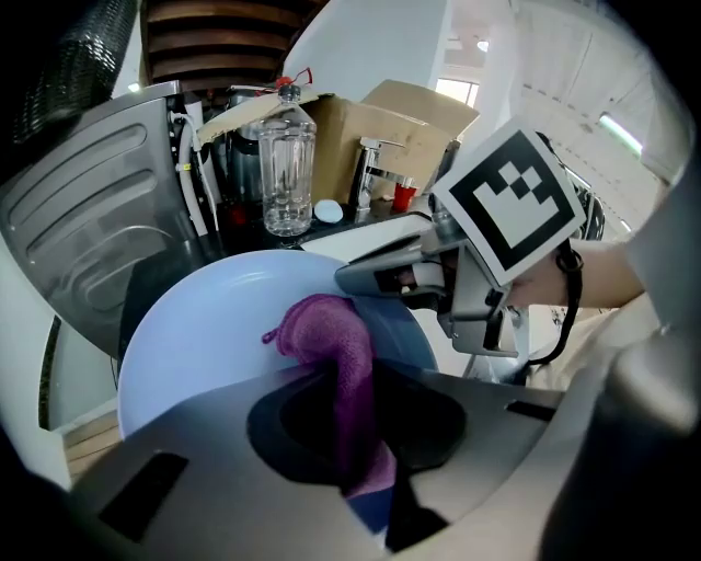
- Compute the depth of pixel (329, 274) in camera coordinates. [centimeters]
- Its depth is about 18.6 centimeters.
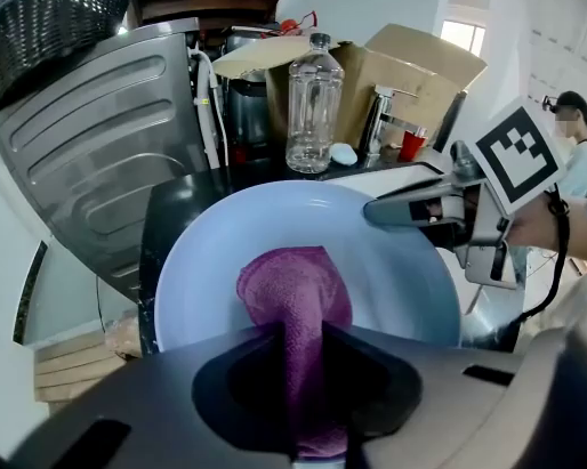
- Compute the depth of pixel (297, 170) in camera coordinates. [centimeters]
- Its depth is about 30.9 centimeters.
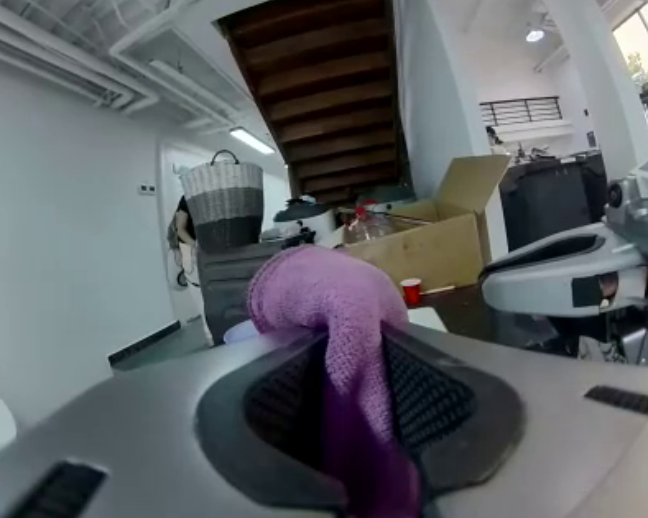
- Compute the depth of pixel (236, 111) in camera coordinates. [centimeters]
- Its depth is about 259.2 centimeters.
